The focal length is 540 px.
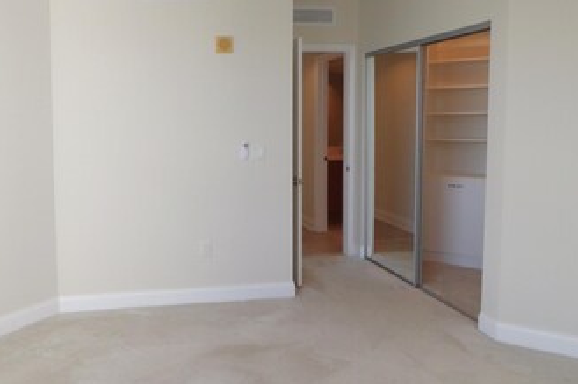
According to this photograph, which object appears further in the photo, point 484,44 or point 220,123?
point 484,44

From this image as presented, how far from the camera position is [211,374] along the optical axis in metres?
2.95

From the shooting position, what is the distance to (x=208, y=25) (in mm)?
3845

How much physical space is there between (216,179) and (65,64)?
4.56 feet

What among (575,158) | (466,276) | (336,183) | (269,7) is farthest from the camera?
(336,183)

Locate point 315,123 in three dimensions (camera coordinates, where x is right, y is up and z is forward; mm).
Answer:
(268, 798, 6336)

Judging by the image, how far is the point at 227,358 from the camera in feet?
10.4

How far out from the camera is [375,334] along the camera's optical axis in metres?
3.67

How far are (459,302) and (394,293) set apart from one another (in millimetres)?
467

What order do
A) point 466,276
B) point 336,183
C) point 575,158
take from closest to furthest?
1. point 575,158
2. point 466,276
3. point 336,183

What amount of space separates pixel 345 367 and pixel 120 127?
218cm

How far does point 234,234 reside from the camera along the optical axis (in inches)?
163

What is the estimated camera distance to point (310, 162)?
648 cm

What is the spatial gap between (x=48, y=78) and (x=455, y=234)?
12.8ft

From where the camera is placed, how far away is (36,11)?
11.1 feet

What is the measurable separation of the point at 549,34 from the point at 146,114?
254 centimetres

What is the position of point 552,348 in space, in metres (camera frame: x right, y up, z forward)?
(1.51, -0.92, 3.53)

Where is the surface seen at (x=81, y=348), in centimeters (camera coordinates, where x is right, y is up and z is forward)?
(-129, -97, 318)

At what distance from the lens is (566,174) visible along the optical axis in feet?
11.2

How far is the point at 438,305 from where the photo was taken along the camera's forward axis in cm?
428

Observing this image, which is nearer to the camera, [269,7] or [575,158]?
[575,158]

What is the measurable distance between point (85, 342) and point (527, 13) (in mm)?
3326

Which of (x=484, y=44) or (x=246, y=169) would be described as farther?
(x=484, y=44)
